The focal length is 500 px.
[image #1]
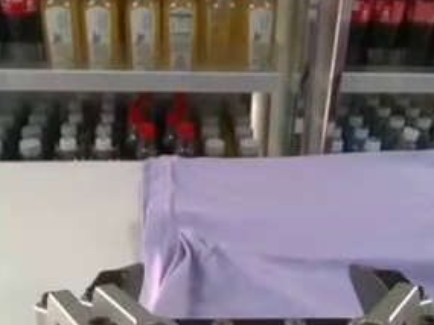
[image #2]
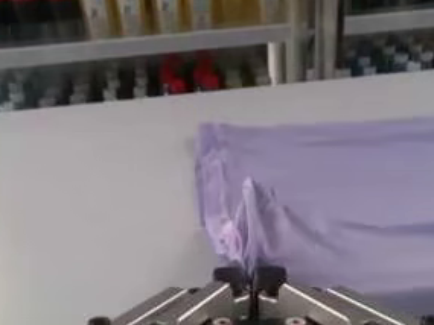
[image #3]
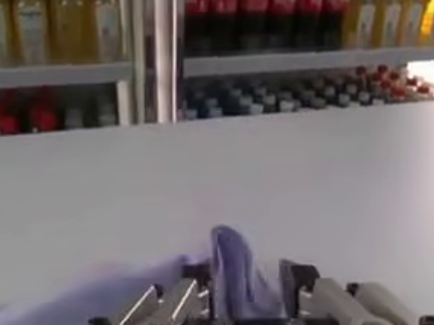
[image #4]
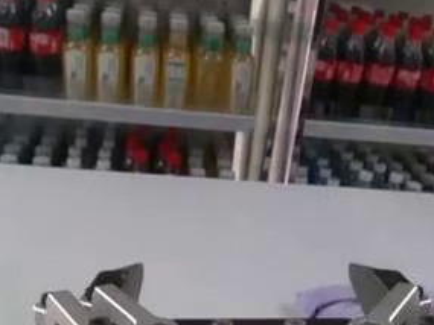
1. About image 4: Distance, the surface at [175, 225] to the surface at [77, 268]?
11.9 centimetres
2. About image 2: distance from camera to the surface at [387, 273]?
28.5 centimetres
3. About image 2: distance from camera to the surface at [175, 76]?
117.3 centimetres
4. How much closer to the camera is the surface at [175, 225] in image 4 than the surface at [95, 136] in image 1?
52.4 centimetres
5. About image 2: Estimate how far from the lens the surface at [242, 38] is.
106.3 centimetres
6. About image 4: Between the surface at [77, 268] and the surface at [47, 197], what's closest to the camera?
The surface at [77, 268]
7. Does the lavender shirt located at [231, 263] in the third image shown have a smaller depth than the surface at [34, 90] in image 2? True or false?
True
